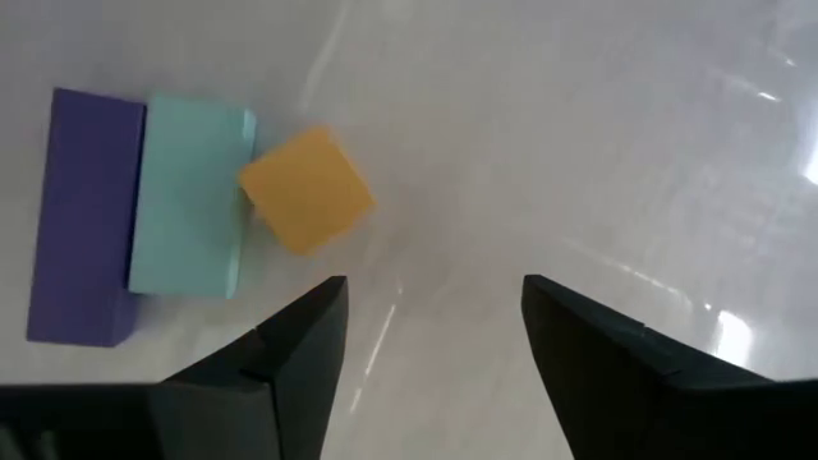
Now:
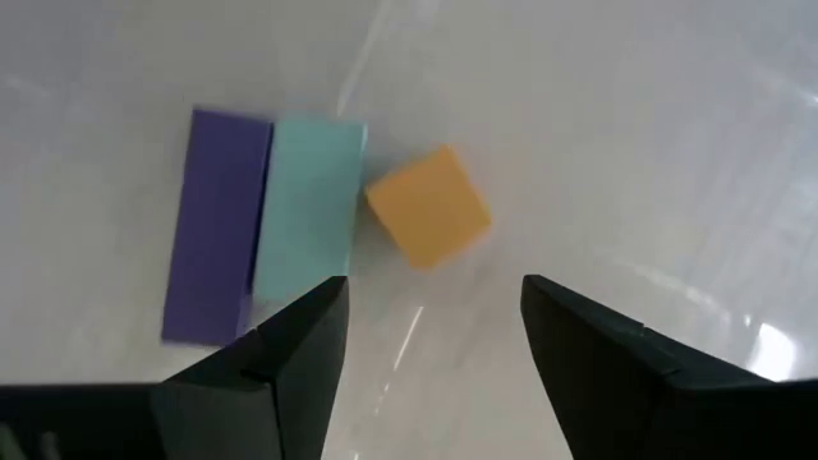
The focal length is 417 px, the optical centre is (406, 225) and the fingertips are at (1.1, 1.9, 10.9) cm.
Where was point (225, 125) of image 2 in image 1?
[93, 106]
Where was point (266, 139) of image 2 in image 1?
[139, 124]
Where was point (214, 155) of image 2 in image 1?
[81, 139]
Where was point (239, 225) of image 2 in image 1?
[112, 216]
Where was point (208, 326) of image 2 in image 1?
[82, 325]
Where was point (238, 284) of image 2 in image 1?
[113, 280]
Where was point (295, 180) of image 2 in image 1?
[172, 167]
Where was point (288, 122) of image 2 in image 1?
[161, 103]
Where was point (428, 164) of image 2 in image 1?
[303, 144]
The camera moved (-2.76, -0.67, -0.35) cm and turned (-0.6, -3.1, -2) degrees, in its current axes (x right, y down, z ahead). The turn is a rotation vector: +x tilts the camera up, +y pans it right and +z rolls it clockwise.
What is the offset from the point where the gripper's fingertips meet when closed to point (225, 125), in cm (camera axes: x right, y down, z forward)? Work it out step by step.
In image 1: (93, 106)
Lens distortion: small
Without the rotation = (93, 106) rotated by (0.6, 3.1, 2) degrees = (130, 96)
Parallax in x = 130 - 225 = -95 px
Pixels from centre = 130 - 406 = -276 px
Depth = (focal length * move right - pixels from centre * move ahead) / parallax = (417 * (-2.76) - (-276) * (-0.35)) / (-95) = (-1150.92 - 96.6) / (-95) = -1247.52 / (-95) = 13.1 cm
Right of the camera = (x - centre x) * depth / focal length = (225 - 406) * 13.1 / 417 = -5.7 cm
Down from the camera = (y - centre y) * depth / focal length = (125 - 225) * 13.1 / 417 = -3.1 cm
Offset = (right, down, depth) - fingertips = (-5.7, -3.1, 13.1) - (1.1, 1.9, 10.9) = (-6.8, -5.0, 2.2) cm
Is that point where the fingertips would close? no
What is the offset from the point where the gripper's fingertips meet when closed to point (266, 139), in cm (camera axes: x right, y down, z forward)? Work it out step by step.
In image 1: (139, 124)
Lens distortion: small
Without the rotation = (139, 124) rotated by (0.6, 3.1, 2) degrees = (173, 114)
Parallax in x = 173 - 266 = -93 px
Pixels from centre = 173 - 406 = -233 px
Depth = (focal length * move right - pixels from centre * move ahead) / parallax = (417 * (-2.76) - (-233) * (-0.35)) / (-93) = (-1150.92 - 81.55) / (-93) = -1232.47 / (-93) = 13.3 cm
Right of the camera = (x - centre x) * depth / focal length = (266 - 406) * 13.3 / 417 = -4.5 cm
Down from the camera = (y - centre y) * depth / focal length = (139 - 225) * 13.3 / 417 = -2.7 cm
Offset = (right, down, depth) - fingertips = (-4.5, -2.7, 13.3) - (1.1, 1.9, 10.9) = (-5.6, -4.6, 2.4) cm
Is that point where the fingertips would close? no
